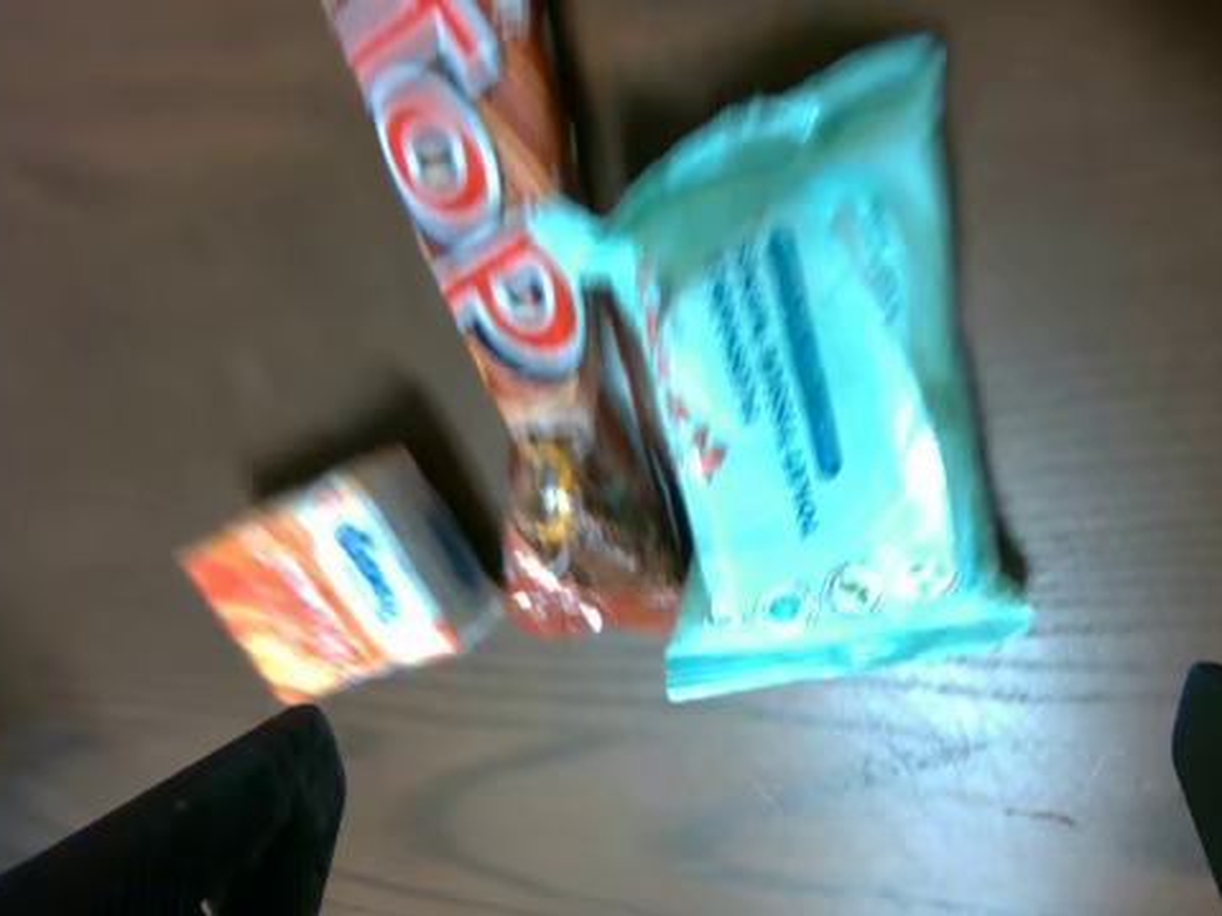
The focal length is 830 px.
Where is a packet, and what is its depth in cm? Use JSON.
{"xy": [348, 590], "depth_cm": 20.8}
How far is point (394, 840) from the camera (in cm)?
29.3
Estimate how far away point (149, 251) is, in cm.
22.3
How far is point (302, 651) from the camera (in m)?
0.223
